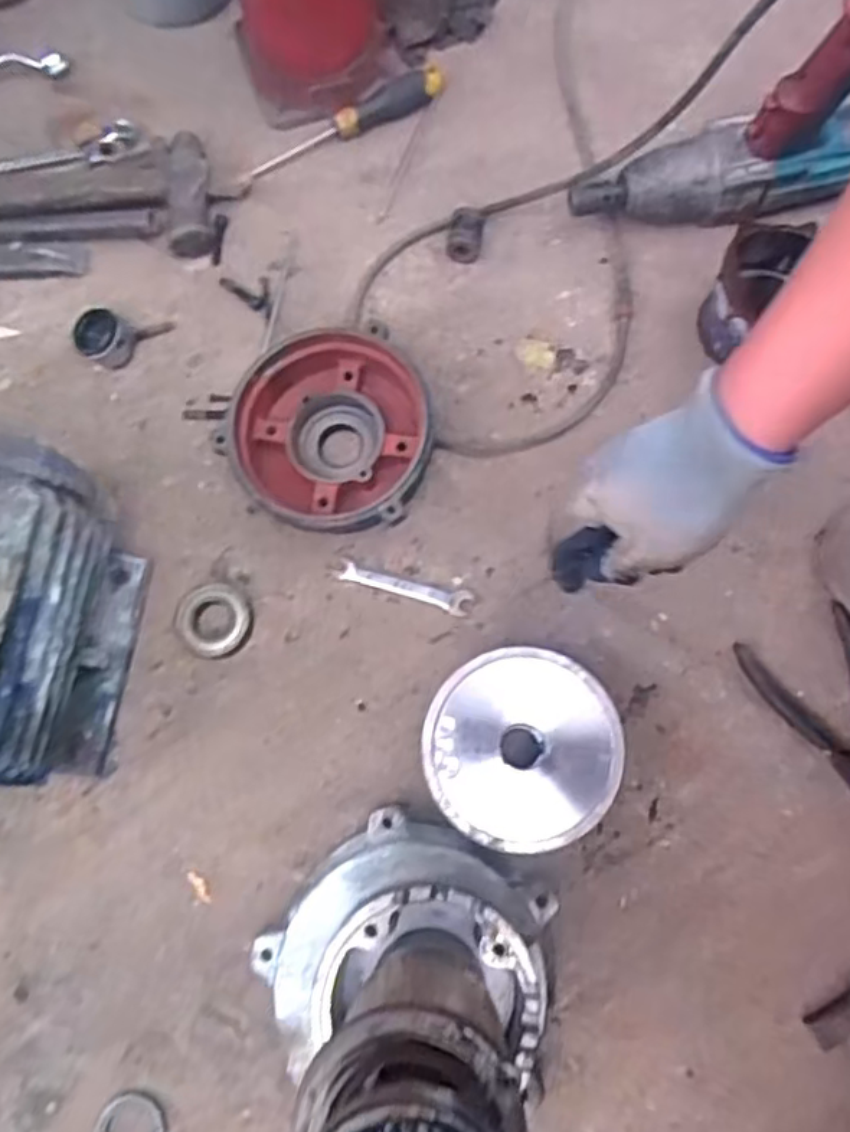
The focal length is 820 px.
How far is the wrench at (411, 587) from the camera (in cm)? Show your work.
Edges: (335, 570), (470, 605)
True span across the view ≈ 11.2 cm
Span in pixels = √((470 − 335)² + (605 − 570)²) = 139 px
Depth = focal length × true span ÷ span in pixels = 820 × 11.2 ÷ 139 = 66.1 cm
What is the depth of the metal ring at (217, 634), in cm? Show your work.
Edges: (173, 620), (253, 620)
True span across the view ≈ 6.4 cm
Span in pixels = 253 − 173 = 80 px
Depth = focal length × true span ÷ span in pixels = 820 × 6.4 ÷ 80 = 65.6 cm
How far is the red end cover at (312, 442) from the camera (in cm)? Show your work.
Edges: (218, 431), (432, 429)
True span across the view ≈ 17.3 cm
Span in pixels = √((432 − 218)² + (431 − 429)²) = 214 px
Depth = focal length × true span ÷ span in pixels = 820 × 17.3 ÷ 214 = 66.3 cm
